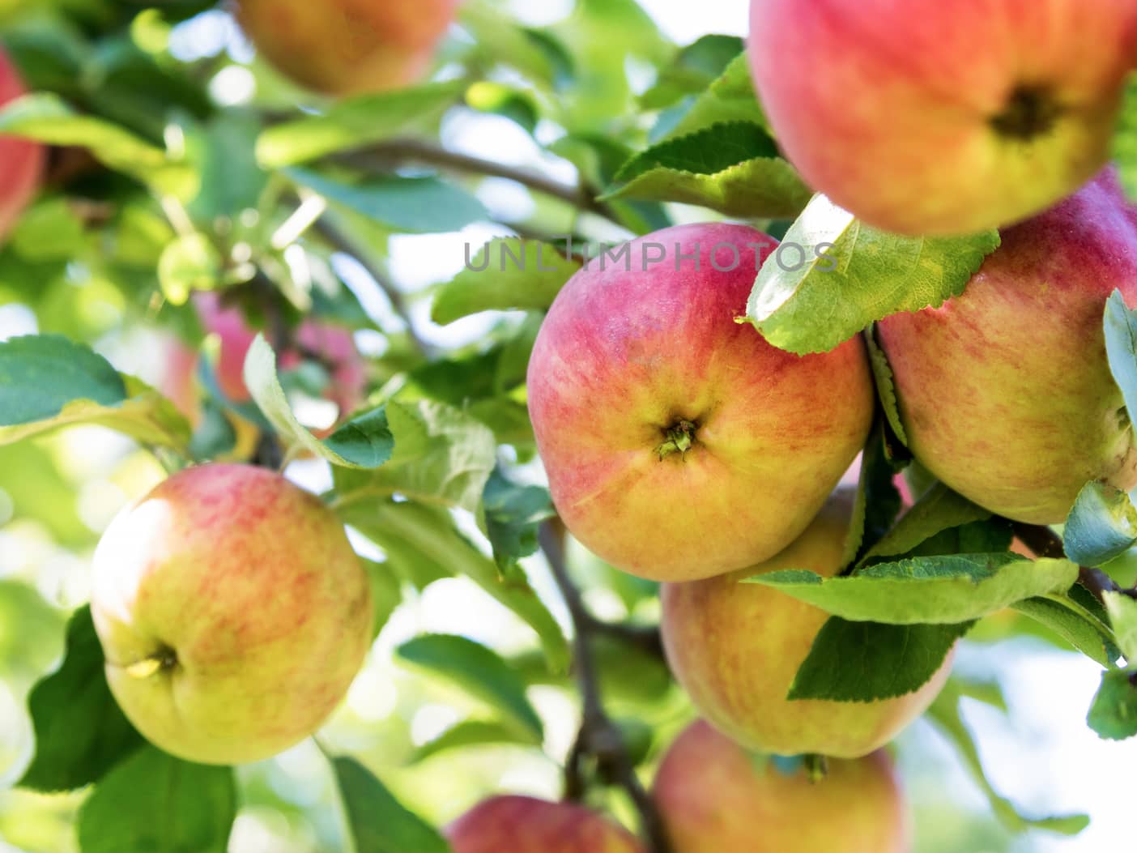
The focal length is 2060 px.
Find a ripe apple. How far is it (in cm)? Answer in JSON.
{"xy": [956, 21], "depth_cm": 37.0}
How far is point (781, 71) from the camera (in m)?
0.381
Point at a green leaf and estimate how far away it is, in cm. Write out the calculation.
Location: (926, 587)
Edges: (745, 580), (1077, 577)
Apparent span = √((1077 − 745)² + (580 − 577)²) = 332 px
True span ≈ 6.7 cm
Distance from the camera = focal length × true span / apparent span = 2060 × 6.7 / 332 = 41.6 cm
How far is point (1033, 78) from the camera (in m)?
0.375
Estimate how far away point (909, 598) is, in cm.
41.7
